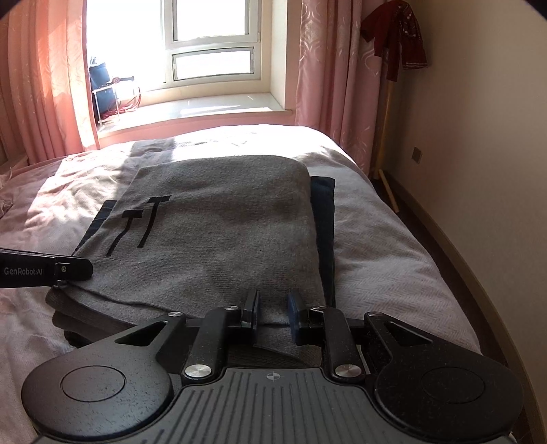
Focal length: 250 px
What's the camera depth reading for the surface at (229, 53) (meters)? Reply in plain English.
Approximately 1.62 m.
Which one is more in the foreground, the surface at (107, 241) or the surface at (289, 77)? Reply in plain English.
The surface at (107, 241) is closest.
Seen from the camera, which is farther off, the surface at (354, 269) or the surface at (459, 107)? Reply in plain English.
The surface at (459, 107) is more distant.
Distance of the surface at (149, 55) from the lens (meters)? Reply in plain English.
Approximately 1.43 m.
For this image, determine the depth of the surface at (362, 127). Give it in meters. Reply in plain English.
Close to 1.29 m.
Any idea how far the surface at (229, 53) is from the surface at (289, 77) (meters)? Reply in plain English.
roughly 0.84 m
